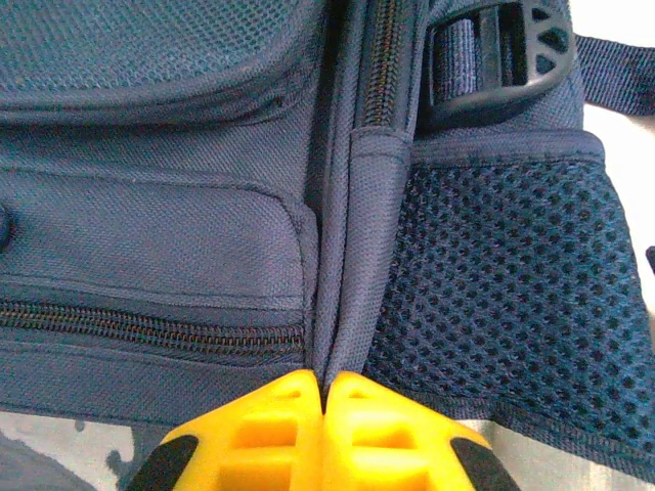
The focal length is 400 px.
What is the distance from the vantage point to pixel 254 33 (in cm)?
9.7

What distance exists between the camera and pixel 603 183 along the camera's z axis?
89 mm

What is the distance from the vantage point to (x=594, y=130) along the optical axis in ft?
0.45

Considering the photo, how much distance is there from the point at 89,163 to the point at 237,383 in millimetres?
70

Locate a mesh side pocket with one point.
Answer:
(501, 276)

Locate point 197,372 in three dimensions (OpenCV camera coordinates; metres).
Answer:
(-0.031, 0.031, 0.101)

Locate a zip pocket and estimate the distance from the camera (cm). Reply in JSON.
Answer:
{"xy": [155, 234], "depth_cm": 10.1}

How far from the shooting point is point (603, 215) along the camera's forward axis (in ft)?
0.28

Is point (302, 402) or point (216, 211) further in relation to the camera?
point (216, 211)

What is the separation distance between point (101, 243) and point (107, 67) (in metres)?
0.04

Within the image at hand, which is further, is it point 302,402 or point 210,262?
point 210,262

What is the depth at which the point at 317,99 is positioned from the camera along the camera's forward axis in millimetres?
108

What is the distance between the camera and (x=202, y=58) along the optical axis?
9.5 cm

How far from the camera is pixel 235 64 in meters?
0.10

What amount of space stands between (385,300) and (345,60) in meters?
0.06

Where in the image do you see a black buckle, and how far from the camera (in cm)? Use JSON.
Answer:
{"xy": [501, 46], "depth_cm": 10.2}

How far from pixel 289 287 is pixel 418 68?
0.06 meters

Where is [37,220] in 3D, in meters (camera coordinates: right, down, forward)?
(-0.074, -0.007, 0.104)

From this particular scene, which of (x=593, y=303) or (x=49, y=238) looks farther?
(x=49, y=238)

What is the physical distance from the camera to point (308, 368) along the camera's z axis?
0.10 meters
